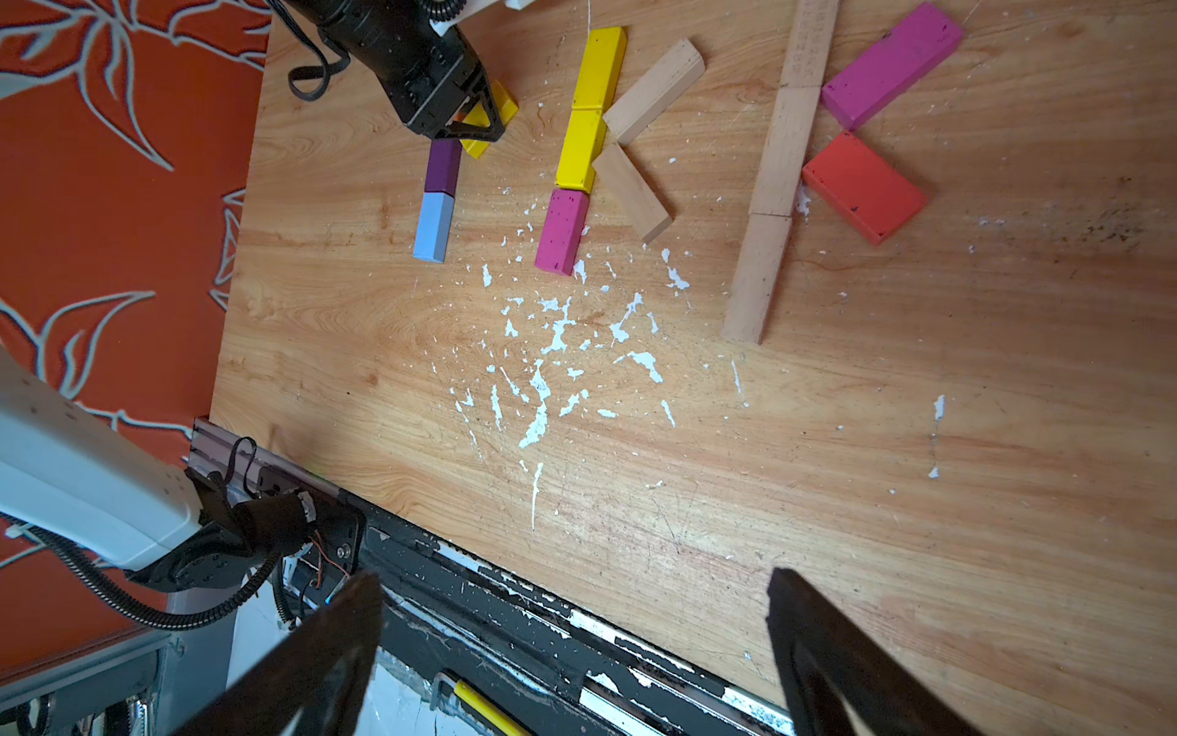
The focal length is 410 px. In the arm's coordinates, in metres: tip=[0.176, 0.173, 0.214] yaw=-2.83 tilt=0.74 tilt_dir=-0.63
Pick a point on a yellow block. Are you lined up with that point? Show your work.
Yellow block: pixel (586, 126)
Where the gripper would land, going straight down: (725, 476)
Error right in the image ≈ -0.093 m
Error up in the image ≈ 0.250 m
Image right, in the arm's axes = (cos(yaw), sin(yaw)) = (cos(-2.83), sin(-2.83)) = (-0.952, -0.307)
Image up, in the arm's axes = (-sin(yaw), cos(yaw)) = (0.307, -0.952)
Move = error right × image right + error up × image up = -0.093 × (-0.952, -0.307) + 0.250 × (0.307, -0.952) = (0.165, -0.209) m
New position = tip + move = (0.176, 0.173) + (0.165, -0.209) = (0.341, -0.036) m
Distance to move = √(0.165² + (-0.209)²) = 0.266 m
Lined up (within 0.02 m)? 0.266 ≥ 0.02, so no
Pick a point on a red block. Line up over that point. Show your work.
Red block: pixel (848, 172)
Where the gripper would land, going straight down: (725, 476)
Error right in the image ≈ 0.078 m
Error up in the image ≈ 0.170 m
Image right, in the arm's axes = (cos(yaw), sin(yaw)) = (cos(-2.83), sin(-2.83)) = (-0.952, -0.307)
Image up, in the arm's axes = (-sin(yaw), cos(yaw)) = (0.307, -0.952)
Move = error right × image right + error up × image up = 0.078 × (-0.952, -0.307) + 0.170 × (0.307, -0.952) = (-0.022, -0.186) m
New position = tip + move = (0.176, 0.173) + (-0.022, -0.186) = (0.154, -0.013) m
Distance to move = √((-0.022)² + (-0.186)²) = 0.187 m
Already lined up (within 0.02 m)? 0.187 ≥ 0.02, so no
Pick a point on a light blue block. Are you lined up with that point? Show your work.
Light blue block: pixel (435, 221)
Where the gripper would land, going straight down: (725, 476)
Error right in the image ≈ -0.256 m
Error up in the image ≈ 0.210 m
Image right, in the arm's axes = (cos(yaw), sin(yaw)) = (cos(-2.83), sin(-2.83)) = (-0.952, -0.307)
Image up, in the arm's axes = (-sin(yaw), cos(yaw)) = (0.307, -0.952)
Move = error right × image right + error up × image up = -0.256 × (-0.952, -0.307) + 0.210 × (0.307, -0.952) = (0.308, -0.121) m
New position = tip + move = (0.176, 0.173) + (0.308, -0.121) = (0.484, 0.052) m
Distance to move = √(0.308² + (-0.121)²) = 0.331 m
Lined up (within 0.02 m)? 0.331 ≥ 0.02, so no
